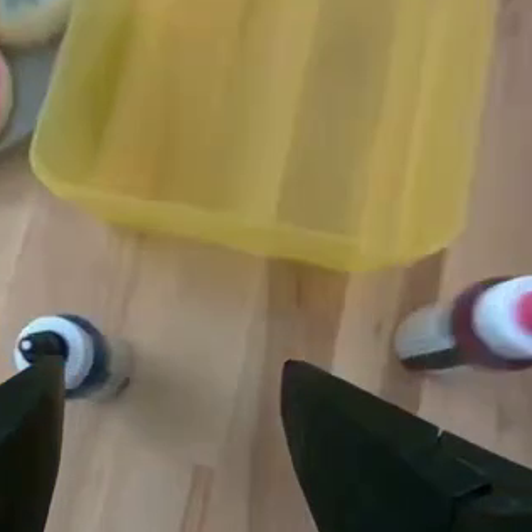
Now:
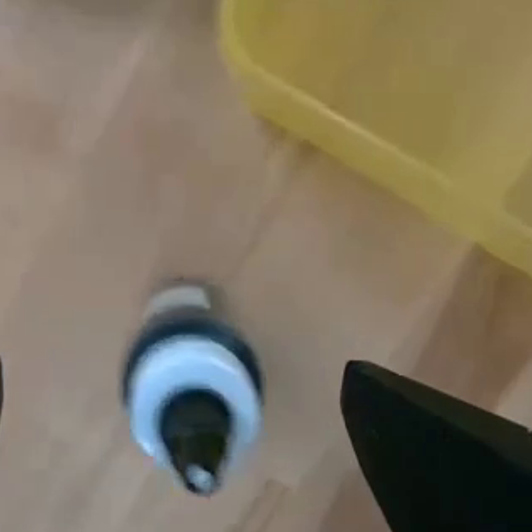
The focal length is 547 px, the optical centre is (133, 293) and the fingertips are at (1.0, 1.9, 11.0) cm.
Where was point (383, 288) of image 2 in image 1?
[222, 305]
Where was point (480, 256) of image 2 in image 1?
[277, 265]
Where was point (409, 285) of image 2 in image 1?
[238, 297]
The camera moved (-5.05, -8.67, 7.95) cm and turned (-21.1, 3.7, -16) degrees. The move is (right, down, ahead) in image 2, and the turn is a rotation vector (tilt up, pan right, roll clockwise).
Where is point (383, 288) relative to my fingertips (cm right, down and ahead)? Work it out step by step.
Same point in image 1: (222, 305)
Lens distortion: small
Without the rotation = (222, 305) rotated by (21.1, -3.7, 16) degrees = (212, 120)
Shift in x = 212 − 383 = -171 px
Pixels from centre = 212 − 133 = 79 px
Depth = (focal length × move right − pixels from centre × move ahead) / shift = (547 × (-5.05) − 79 × 7.95) / (-171) = (-2762.35 − 628.05) / (-171) = -3390.4 / (-171) = 19.8 cm
Right of the camera = (x − centre x) × depth / focal length = (383 − 133) × 19.8 / 547 = 9.0 cm
Down from the camera = (y − centre y) × depth / focal length = (288 − 293) × 19.8 / 547 = -0.2 cm
From the fingertips = (right, down, depth) − fingertips = (9.0, -0.2, 19.8) − (1.0, 1.9, 11.0) = (8.0, -2.1, 8.8) cm
Between the fingers? no
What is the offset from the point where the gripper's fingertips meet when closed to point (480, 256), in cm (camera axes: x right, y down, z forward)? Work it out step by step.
Same point in image 1: (277, 265)
Lens distortion: small
Without the rotation = (277, 265) rotated by (21.1, -3.7, 16) degrees = (281, 95)
Shift in x = 281 − 480 = -199 px
Pixels from centre = 281 − 133 = 148 px
Depth = (focal length × move right − pixels from centre × move ahead) / shift = (547 × (-5.05) − 148 × 7.95) / (-199) = (-2762.35 − 1176.6) / (-199) = -3938.95 / (-199) = 19.8 cm
Right of the camera ≈ 12.7 cm
Down from the camera ≈ -1.4 cm
From the fingertips = (right, down, depth) − fingertips = (12.7, -1.4, 19.8) − (1.0, 1.9, 11.0) = (11.7, -3.3, 8.8) cm
Between the fingers? no
